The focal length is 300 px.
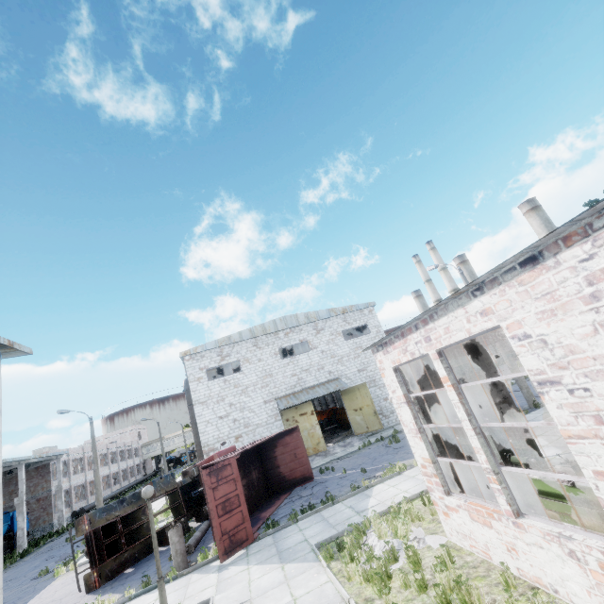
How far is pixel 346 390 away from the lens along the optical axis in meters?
26.5

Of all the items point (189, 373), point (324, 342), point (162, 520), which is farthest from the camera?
point (324, 342)

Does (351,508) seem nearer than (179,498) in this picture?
Yes

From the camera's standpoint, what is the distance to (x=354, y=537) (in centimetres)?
843

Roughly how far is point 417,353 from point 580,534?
3648 mm

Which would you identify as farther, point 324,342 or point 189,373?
point 324,342

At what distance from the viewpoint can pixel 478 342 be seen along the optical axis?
31.1 feet

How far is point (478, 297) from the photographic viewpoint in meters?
5.04

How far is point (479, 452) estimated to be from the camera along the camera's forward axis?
19.0ft

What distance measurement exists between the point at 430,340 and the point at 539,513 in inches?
163

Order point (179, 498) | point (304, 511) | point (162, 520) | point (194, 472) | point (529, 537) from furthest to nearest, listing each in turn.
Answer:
point (162, 520), point (194, 472), point (179, 498), point (304, 511), point (529, 537)

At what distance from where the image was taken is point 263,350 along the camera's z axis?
27.0m

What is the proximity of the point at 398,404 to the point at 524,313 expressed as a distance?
4.70m

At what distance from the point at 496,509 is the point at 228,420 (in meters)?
21.6

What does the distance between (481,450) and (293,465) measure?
46.9 feet

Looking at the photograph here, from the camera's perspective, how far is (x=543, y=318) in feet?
13.6

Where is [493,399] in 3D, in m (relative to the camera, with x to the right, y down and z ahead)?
(5.58, 2.85, 8.82)

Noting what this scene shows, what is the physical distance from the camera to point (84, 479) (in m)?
43.4

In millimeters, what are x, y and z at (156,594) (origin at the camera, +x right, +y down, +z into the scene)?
(-4885, 9785, 10117)

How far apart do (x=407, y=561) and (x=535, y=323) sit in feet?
21.1

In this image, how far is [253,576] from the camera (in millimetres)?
9047

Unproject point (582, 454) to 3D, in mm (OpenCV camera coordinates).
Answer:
(3766, 2044, 4051)

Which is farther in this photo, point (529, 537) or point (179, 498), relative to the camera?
point (179, 498)
